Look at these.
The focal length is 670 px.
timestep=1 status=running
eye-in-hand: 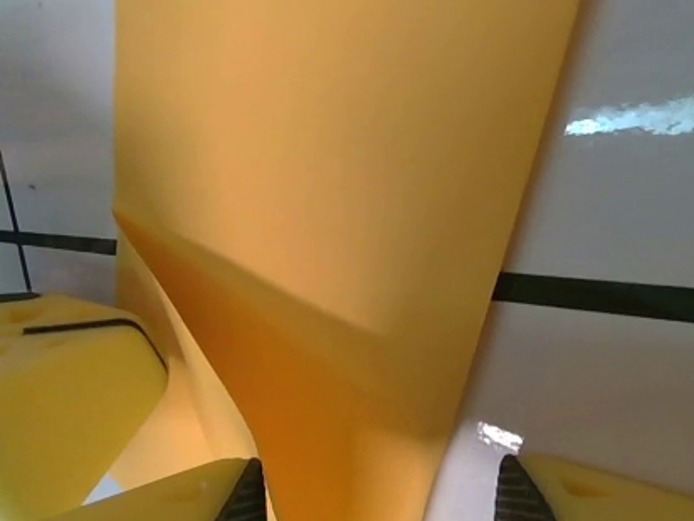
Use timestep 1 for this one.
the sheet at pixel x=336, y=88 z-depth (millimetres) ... 98
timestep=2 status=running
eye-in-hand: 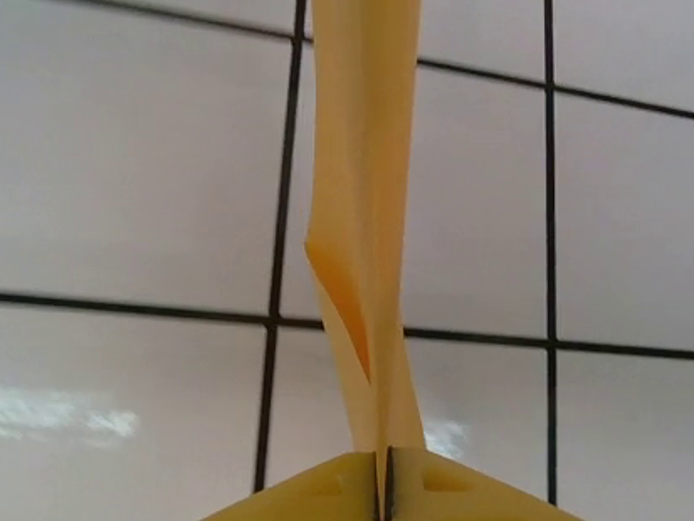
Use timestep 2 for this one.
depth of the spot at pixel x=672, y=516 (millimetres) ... 236
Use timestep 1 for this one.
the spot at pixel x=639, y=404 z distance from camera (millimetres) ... 78
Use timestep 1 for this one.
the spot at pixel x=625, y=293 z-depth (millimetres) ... 76
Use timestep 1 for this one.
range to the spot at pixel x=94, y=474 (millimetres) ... 118
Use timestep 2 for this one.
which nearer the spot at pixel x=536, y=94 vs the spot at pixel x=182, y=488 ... spot at pixel x=182, y=488
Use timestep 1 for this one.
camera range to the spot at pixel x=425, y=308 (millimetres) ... 97
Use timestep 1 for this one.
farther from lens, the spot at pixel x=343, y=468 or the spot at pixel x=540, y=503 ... spot at pixel x=343, y=468
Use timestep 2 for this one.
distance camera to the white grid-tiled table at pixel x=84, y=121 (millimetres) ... 211
